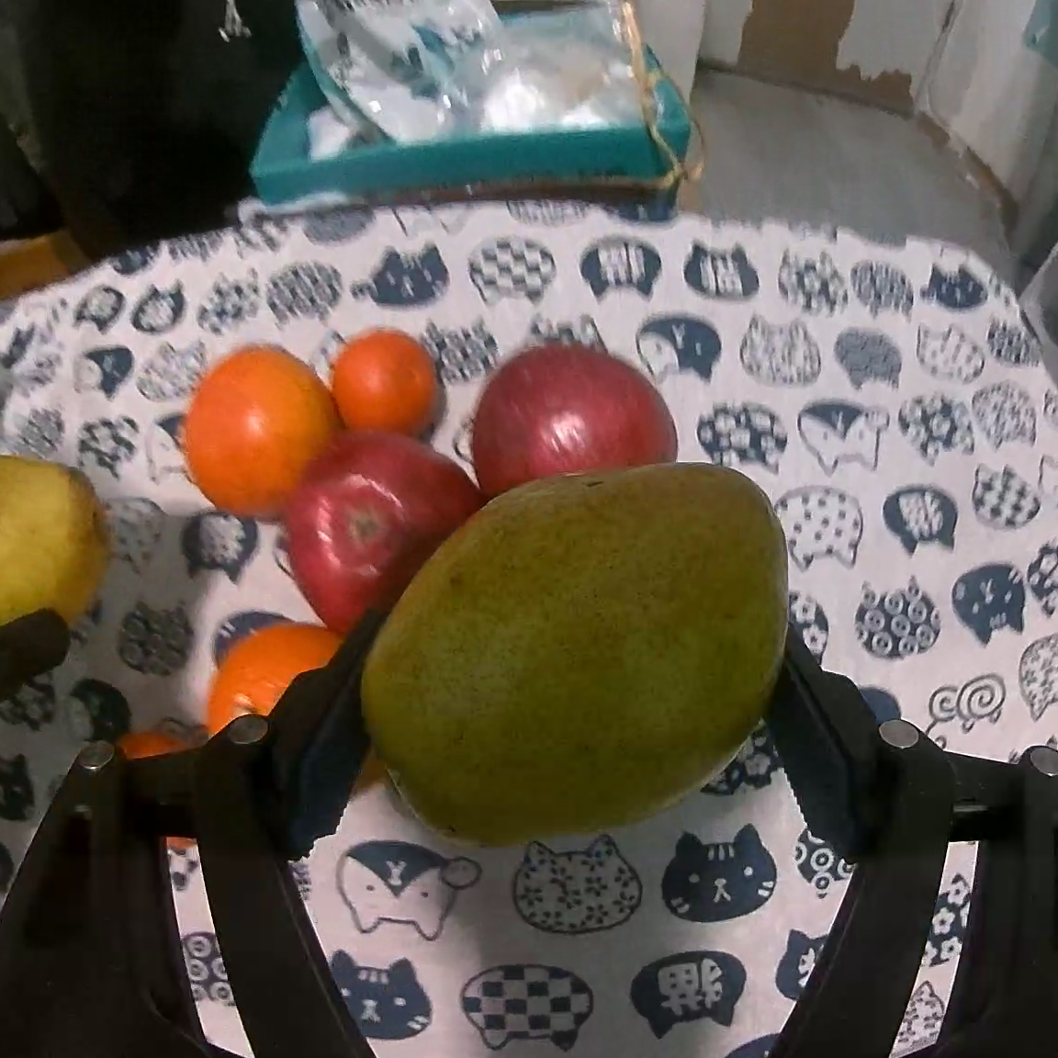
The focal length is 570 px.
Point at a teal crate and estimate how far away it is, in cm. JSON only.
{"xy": [574, 154], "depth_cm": 37.8}
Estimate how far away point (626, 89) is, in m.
0.364
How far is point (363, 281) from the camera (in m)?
0.256
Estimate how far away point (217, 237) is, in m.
0.257
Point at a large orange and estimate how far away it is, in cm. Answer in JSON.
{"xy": [263, 415], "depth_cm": 17.7}
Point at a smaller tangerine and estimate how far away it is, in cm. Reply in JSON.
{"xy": [385, 382], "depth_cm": 20.2}
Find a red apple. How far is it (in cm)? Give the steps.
Position in the image: (563, 407)
Opposite edges: (472, 429), (658, 393)
Apparent span = √((658 - 472)² + (429 - 393)²) = 189 px
True span ≈ 6.0 cm
Distance = focal length × true span / apparent span = 570 × 6.0 / 189 = 18.1 cm
